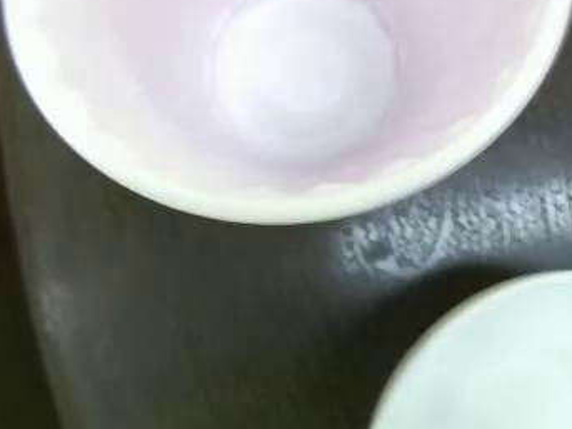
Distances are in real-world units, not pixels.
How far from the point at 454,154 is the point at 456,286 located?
11.6 centimetres

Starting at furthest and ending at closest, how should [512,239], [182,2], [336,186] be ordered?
[512,239] → [182,2] → [336,186]

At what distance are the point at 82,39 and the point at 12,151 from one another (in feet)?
0.383

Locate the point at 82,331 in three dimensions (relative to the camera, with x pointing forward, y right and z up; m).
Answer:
(0.204, -0.073, -0.040)

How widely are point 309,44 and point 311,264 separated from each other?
2.87 inches

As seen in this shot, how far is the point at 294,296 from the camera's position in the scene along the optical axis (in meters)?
0.199

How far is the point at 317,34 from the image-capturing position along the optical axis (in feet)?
0.642

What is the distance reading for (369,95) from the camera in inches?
7.65

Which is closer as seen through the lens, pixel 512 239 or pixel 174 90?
pixel 174 90

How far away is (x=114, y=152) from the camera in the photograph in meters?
0.093

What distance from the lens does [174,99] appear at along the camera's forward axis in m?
0.164

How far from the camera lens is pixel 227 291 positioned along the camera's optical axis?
20.0cm

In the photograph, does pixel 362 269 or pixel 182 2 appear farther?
pixel 362 269

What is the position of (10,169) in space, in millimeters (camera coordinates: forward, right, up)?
(206, -101, 17)

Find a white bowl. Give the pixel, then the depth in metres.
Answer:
(567,428), 0.177 metres

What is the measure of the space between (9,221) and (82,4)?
123 millimetres

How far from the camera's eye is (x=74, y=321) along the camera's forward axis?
0.669 feet

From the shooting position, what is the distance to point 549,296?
0.488ft
